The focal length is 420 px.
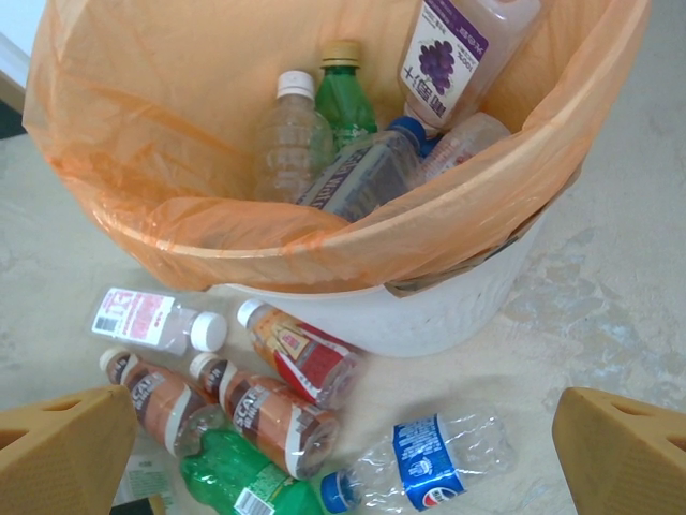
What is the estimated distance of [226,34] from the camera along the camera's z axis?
0.30 m

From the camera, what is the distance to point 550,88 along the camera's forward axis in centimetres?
25.3

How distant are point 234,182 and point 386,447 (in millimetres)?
252

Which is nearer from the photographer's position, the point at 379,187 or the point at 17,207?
the point at 379,187

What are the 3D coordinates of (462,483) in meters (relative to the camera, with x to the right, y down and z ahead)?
(0.091, 0.169, 0.311)

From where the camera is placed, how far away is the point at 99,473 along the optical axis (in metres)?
0.08

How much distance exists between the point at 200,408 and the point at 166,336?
9.2cm

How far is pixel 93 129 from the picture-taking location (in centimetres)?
20.8

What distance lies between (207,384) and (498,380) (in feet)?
0.89

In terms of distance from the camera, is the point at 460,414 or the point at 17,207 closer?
the point at 460,414

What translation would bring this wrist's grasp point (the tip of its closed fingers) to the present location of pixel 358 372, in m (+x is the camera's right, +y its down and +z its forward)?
(0.016, 0.075, 0.298)

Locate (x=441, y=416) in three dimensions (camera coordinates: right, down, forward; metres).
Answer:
(0.083, 0.134, 0.348)

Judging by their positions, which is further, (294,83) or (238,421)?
(238,421)

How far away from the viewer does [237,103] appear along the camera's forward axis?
334 mm

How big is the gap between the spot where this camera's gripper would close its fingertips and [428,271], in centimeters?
6.8

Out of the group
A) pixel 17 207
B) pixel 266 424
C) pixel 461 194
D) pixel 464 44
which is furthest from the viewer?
pixel 17 207

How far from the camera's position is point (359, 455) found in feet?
1.22

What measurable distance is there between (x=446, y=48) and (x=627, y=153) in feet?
0.87

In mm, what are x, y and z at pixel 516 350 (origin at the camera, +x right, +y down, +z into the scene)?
(157, 85, 375)

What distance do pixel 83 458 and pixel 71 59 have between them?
212 mm

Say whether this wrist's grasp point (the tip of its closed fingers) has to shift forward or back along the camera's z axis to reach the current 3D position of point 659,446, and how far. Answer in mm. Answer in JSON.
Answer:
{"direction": "back", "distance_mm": 29}

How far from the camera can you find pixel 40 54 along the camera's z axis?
0.20m

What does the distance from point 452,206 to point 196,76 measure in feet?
0.81

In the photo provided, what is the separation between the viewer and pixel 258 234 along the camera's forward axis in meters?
0.14

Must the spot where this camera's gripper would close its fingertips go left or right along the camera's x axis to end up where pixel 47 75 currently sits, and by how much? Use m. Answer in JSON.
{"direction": "left", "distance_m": 0.138}

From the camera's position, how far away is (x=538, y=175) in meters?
0.13

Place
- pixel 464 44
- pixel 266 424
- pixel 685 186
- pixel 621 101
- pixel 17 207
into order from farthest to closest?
pixel 17 207, pixel 621 101, pixel 685 186, pixel 266 424, pixel 464 44
